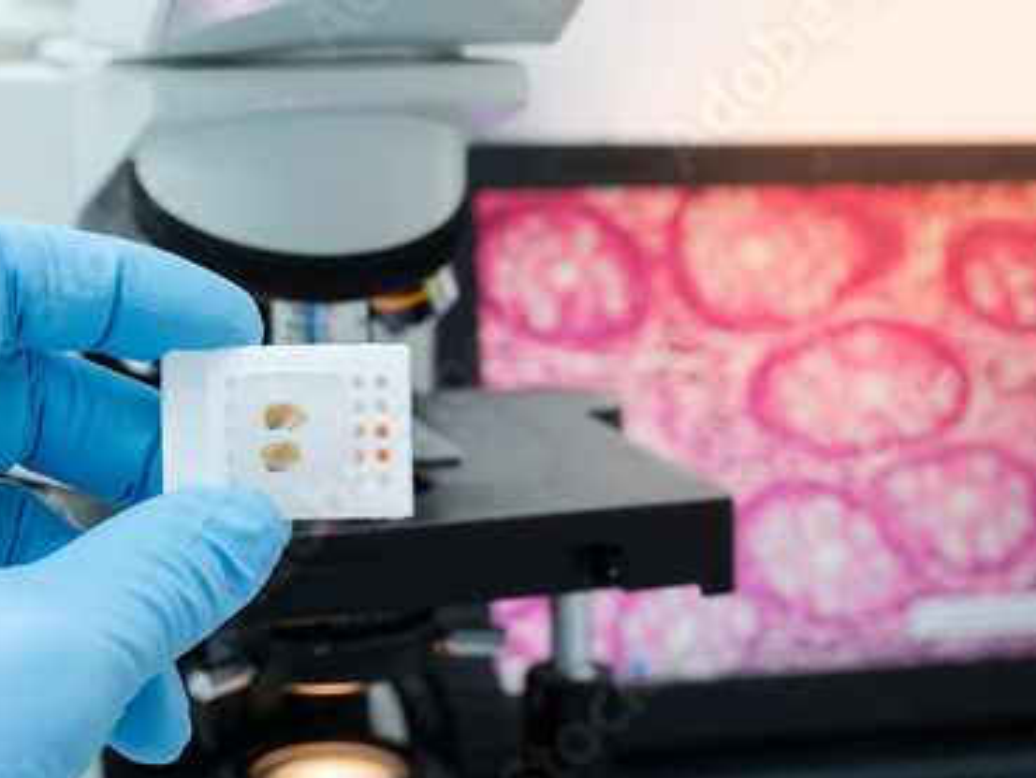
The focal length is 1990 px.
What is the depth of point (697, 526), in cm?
51.9
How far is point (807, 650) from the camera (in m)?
0.749
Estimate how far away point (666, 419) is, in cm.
73.1
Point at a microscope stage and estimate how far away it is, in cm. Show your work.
Position in the image: (515, 518)
Endpoints: (240, 619), (722, 490)
Apparent size = sqrt((722 - 240)**2 + (619 - 490)**2) = 499 px
Real size ~ 13.0 cm
Depth = focal length * real size / apparent size = 1990 * 13.0 / 499 = 51.8 cm
